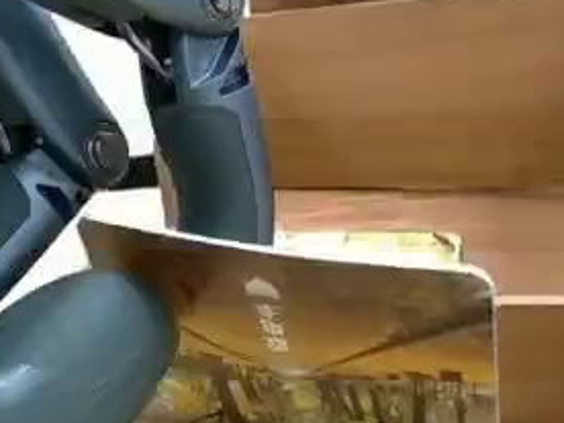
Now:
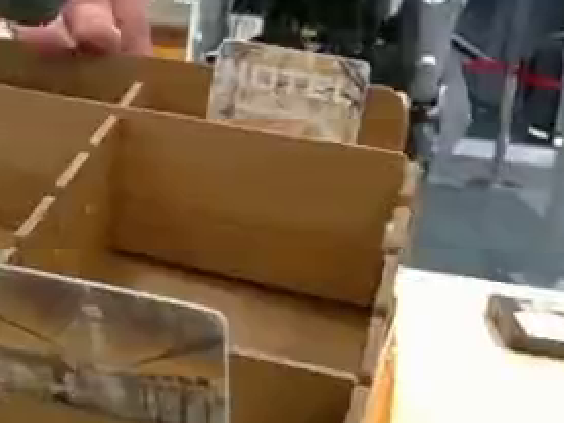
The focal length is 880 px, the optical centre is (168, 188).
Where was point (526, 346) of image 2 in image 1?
out of view
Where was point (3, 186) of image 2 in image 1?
[426, 140]
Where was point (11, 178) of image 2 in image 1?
[438, 126]
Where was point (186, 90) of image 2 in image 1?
out of view
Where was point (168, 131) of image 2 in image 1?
out of view
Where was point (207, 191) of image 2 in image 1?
out of view
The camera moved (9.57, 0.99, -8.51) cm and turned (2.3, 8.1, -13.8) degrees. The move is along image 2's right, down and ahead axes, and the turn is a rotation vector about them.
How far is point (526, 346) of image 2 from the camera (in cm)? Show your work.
Match in image 1: out of view, so can't triangulate
Depth by eye ≈ 45.9 cm
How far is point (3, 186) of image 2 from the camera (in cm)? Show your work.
Match in image 1: (426, 140)
Lens distortion: small
With the camera's turn undone = (426, 140) rotated by (-2.3, -8.1, 13.8) degrees = (296, 222)
Shift in x = 296 - 3 = 293 px
Pixels from centre = 296 - 168 = 128 px
Depth = (focal length · move right - pixels from centre · move ahead) / shift = (880 · 9.57 - 128 · (-8.51)) / 293 = (8421.6 - (-1089.28)) / 293 = 9510.88 / 293 = 32.5 cm
